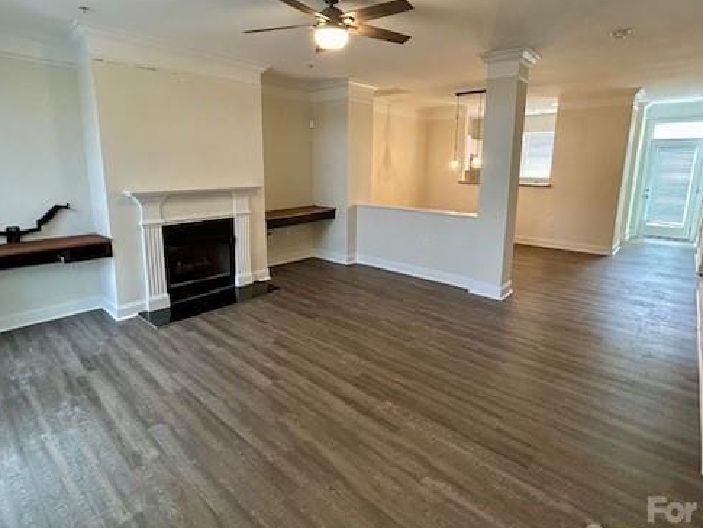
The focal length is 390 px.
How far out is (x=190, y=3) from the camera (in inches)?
106

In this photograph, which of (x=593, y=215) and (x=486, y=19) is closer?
(x=486, y=19)

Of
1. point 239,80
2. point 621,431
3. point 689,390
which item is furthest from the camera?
point 239,80

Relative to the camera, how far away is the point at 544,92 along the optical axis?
20.1 ft

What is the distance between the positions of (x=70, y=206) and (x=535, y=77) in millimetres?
5755

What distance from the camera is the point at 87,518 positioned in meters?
1.82

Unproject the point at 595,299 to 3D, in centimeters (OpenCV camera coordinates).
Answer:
(281, 39, 476)

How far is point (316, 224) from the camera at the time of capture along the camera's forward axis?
635 centimetres

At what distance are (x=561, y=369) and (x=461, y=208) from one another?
229 inches

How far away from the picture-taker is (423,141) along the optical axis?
8.58 meters

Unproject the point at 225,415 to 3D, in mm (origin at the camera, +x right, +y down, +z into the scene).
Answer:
(-803, 946, 2539)

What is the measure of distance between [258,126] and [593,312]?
433 cm

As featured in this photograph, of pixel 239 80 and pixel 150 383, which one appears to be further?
pixel 239 80

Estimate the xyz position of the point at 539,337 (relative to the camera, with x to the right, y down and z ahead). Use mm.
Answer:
(1706, 648, 3745)

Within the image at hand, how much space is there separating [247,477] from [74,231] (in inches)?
127

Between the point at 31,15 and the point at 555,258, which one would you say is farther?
the point at 555,258

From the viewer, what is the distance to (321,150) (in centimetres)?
600

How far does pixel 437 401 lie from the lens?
277 cm

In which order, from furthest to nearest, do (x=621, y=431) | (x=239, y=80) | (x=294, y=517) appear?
(x=239, y=80), (x=621, y=431), (x=294, y=517)

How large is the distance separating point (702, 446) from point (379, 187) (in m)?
5.91

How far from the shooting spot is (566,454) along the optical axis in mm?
2322

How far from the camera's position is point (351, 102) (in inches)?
218

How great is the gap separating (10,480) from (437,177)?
8197 millimetres
